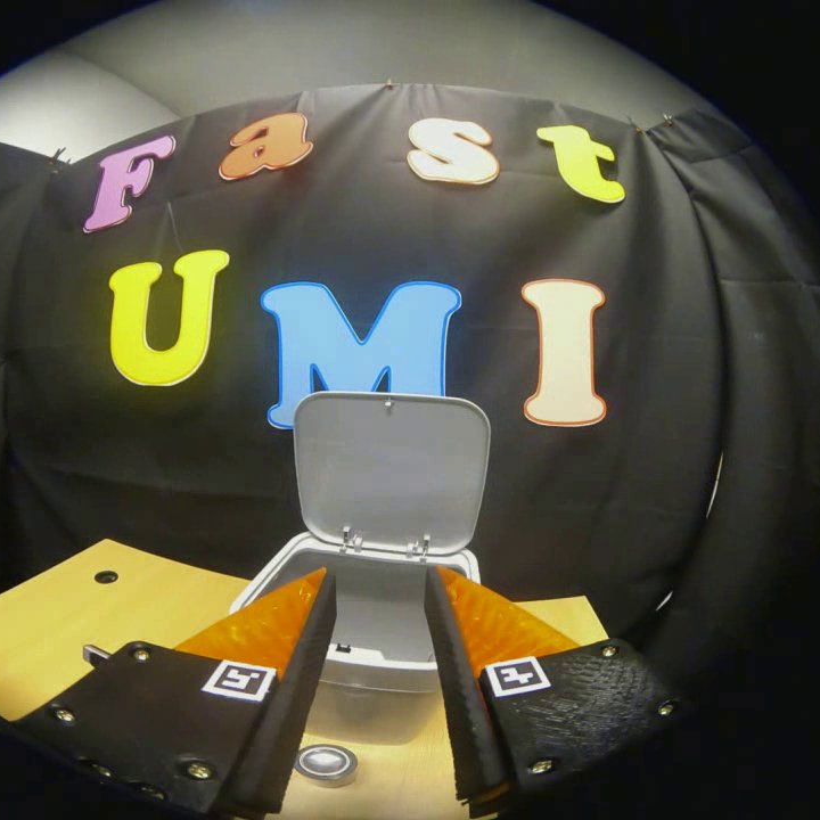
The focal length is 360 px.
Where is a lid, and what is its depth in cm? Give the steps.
Location: (393, 448)
Opposite edges: (296, 466), (484, 478)
Size in pixels = √((484 − 296)² + (478 − 466)²) = 188 px
Real size ≈ 19.8 cm
Distance = focal length × real size ÷ size in pixels = 360 × 19.8 ÷ 188 = 37.9 cm
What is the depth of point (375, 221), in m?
0.564
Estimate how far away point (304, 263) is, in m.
0.580
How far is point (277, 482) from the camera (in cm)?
64.3
